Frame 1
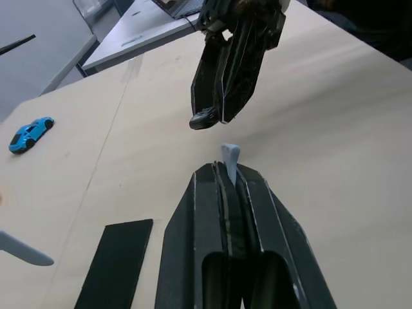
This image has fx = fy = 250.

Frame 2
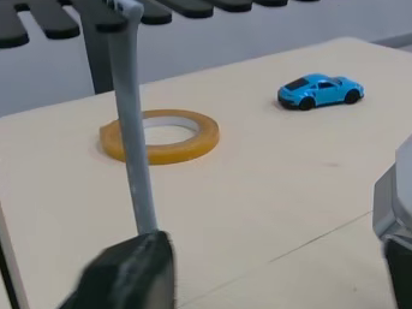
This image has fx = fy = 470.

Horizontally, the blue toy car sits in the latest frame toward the right.
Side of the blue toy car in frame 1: left.
